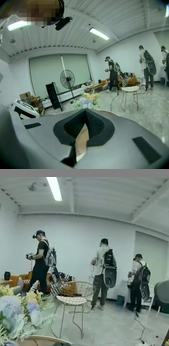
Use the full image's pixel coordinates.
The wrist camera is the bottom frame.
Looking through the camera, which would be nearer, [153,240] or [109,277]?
[109,277]

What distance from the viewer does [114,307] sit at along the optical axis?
9.152 ft

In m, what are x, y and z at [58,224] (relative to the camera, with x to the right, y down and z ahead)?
(-0.825, -1.257, 3.568)

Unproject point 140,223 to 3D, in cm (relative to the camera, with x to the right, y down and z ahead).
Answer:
(186.5, -133.7, 365.2)

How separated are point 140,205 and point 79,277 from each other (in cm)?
274.3

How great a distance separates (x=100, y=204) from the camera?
3264 millimetres

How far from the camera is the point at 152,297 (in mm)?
3181

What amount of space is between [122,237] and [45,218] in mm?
2607

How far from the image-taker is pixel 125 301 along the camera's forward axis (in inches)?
123.21

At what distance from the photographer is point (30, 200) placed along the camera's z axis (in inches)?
118.94

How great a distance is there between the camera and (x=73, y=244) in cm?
354.2

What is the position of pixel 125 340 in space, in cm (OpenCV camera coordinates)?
(64.2, 106.4, 126.0)

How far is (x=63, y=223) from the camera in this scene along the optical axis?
3589 millimetres

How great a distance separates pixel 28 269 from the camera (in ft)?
10.87

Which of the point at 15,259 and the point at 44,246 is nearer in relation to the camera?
the point at 44,246

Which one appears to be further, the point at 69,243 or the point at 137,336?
the point at 69,243

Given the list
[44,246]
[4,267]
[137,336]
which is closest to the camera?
[137,336]

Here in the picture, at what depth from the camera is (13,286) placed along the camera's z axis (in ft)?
7.53

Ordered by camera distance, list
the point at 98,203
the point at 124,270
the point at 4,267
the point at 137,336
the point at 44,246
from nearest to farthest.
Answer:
the point at 137,336, the point at 44,246, the point at 4,267, the point at 98,203, the point at 124,270

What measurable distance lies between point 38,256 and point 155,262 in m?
3.96

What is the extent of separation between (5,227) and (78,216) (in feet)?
7.65

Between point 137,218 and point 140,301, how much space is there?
2419 millimetres

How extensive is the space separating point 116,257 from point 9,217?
142.36 inches
